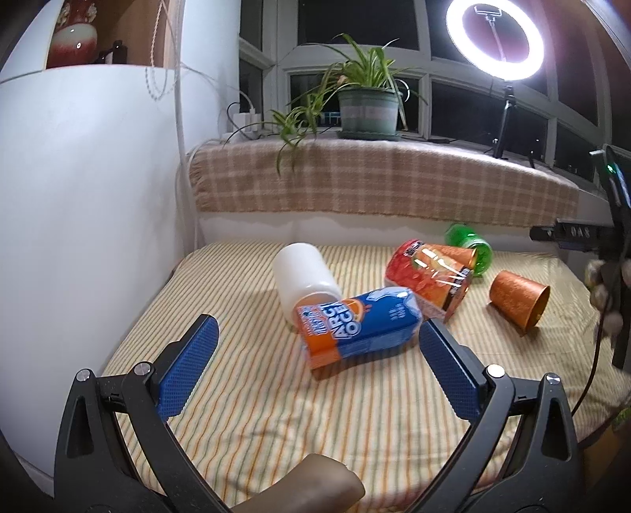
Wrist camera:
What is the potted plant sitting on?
The cloth-covered windowsill.
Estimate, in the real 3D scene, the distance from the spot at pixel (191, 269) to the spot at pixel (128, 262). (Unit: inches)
4.9 inches
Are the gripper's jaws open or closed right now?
They are open.
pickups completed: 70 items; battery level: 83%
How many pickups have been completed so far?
So far, 70 items have been picked up.
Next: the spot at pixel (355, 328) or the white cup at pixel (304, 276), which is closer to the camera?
The spot at pixel (355, 328)
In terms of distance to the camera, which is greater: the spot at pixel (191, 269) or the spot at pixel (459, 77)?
The spot at pixel (459, 77)
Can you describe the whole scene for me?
A black gripper with blue pads reaches over a striped cloth surface where a white container, a blue and orange package, a red see-through container, copper-coloured cups and a green item are lying. Behind them, a potted plant and a lit ring light stand by dark windows on a ledge covered with checked cloth. Part of another black device and a hand can be seen at the right edge.
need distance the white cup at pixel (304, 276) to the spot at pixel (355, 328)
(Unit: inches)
3.4 inches
